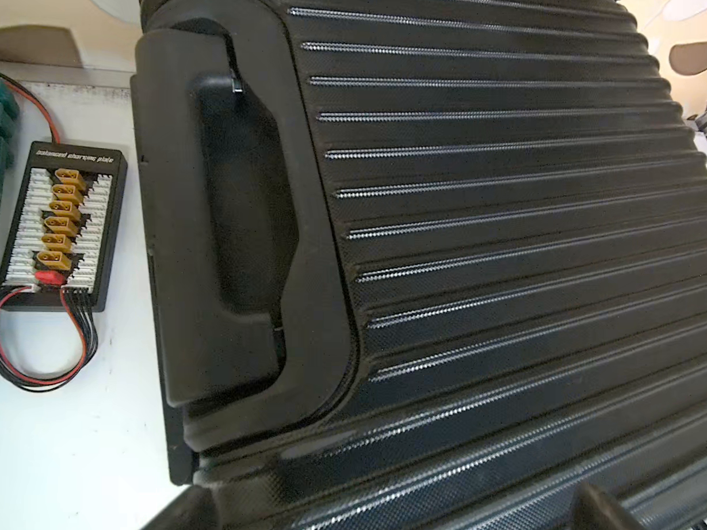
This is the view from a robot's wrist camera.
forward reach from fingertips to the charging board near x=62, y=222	237mm
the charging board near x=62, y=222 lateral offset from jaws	Left 268mm
